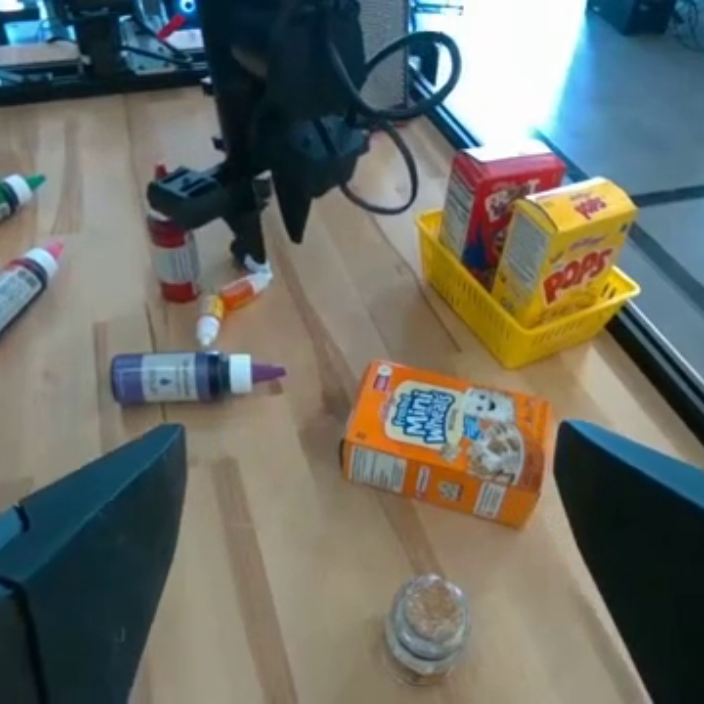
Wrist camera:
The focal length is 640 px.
### If the gripper moved sideways into the purple bottle at (159, 378), which side of the gripper, right or left, would lead into the contact, as the camera sees it?
Left.

### Scanning sideways across the image, starting from which edge, left or right, would the purple bottle at (159, 378) turn up later?
Right.

